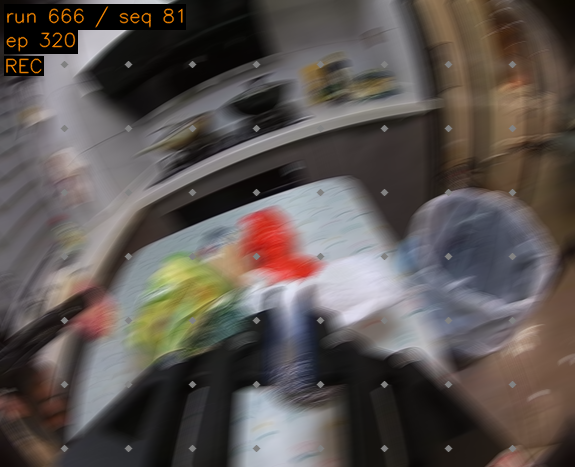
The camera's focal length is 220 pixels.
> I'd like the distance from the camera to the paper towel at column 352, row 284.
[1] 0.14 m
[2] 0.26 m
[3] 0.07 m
1
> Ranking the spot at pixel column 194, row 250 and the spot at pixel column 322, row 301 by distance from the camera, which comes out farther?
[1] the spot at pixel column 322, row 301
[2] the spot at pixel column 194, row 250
2
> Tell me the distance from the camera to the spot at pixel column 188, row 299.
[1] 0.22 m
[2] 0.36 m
1
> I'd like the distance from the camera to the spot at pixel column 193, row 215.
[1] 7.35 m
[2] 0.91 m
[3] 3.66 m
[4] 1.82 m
2
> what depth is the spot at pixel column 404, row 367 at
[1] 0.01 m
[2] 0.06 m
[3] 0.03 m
2
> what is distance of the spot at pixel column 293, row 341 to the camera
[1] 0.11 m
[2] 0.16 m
1
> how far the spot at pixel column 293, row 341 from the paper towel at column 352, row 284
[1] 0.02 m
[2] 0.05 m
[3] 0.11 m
2
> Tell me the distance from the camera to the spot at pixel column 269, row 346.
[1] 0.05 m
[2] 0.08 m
2
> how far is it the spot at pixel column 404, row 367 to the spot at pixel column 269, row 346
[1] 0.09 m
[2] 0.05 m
2
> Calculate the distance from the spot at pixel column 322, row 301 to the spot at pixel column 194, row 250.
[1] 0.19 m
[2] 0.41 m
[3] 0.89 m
2
